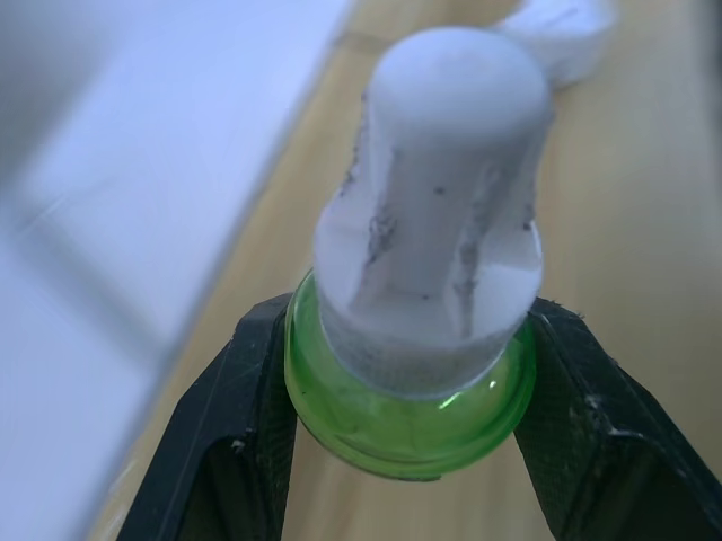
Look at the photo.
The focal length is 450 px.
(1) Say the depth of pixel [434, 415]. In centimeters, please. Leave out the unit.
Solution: 6.3
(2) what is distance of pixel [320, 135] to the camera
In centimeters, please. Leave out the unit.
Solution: 32.2
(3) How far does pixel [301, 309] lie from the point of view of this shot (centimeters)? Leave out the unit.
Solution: 6.9
